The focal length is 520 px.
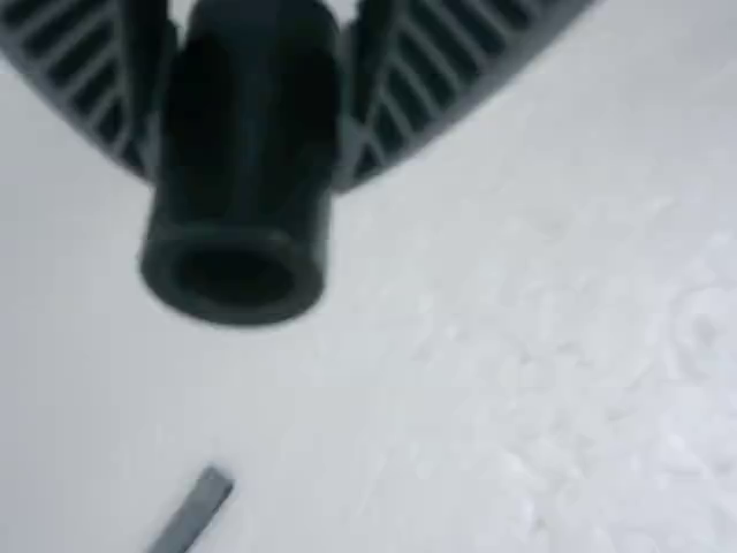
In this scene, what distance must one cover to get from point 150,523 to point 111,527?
0.02m

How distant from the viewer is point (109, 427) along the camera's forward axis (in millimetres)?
243

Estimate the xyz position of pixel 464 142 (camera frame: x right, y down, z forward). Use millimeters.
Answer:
(37, -59, 229)

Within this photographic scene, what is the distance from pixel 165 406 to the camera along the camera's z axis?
243 mm

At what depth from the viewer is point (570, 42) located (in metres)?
0.22

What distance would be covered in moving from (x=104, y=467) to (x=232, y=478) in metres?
0.06

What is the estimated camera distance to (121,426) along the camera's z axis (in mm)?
243

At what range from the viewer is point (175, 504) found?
0.831 ft

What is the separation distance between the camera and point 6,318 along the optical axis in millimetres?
227

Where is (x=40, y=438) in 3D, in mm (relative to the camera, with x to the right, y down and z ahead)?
(-158, 75, 241)

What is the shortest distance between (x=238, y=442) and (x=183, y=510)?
0.04 metres

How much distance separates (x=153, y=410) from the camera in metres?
0.24

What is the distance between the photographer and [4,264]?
221mm

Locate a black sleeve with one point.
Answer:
[236, 219]

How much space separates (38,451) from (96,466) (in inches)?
1.05
